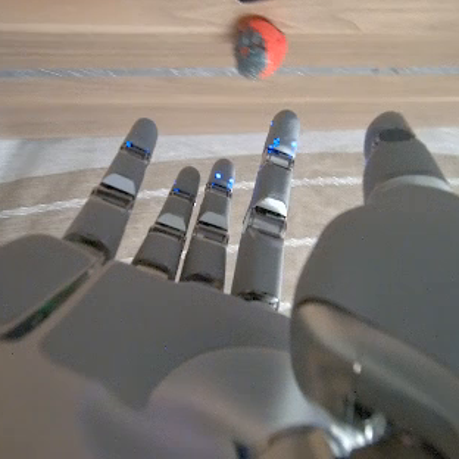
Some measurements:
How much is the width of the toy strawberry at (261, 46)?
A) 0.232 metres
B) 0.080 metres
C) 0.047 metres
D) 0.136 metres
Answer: C
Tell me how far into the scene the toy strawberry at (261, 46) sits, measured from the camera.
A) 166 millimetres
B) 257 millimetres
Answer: B
